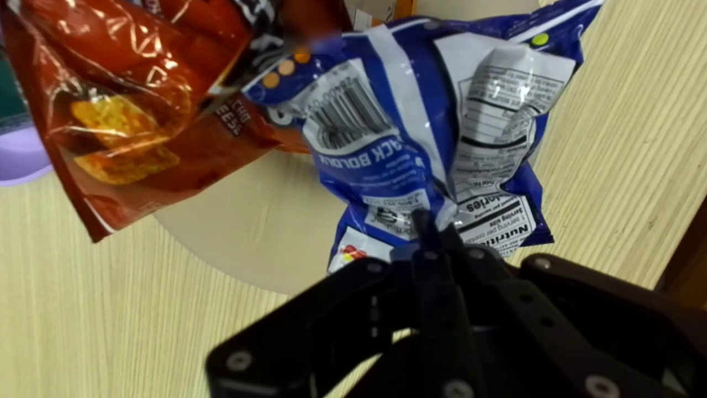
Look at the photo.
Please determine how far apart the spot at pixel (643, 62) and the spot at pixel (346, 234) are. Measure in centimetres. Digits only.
22.4

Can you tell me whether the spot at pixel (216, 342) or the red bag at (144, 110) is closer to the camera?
red bag at (144, 110)

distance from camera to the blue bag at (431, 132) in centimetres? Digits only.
14.5

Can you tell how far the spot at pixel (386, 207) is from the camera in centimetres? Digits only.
16.3

